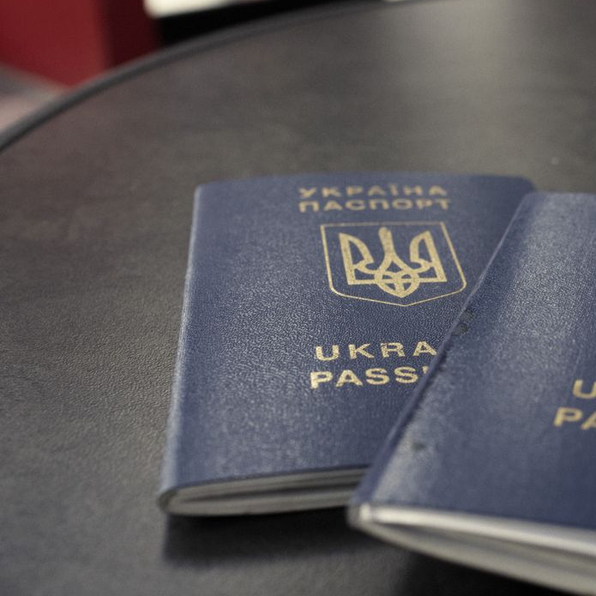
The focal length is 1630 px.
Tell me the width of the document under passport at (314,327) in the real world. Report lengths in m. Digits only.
0.073
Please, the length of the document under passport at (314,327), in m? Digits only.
0.115
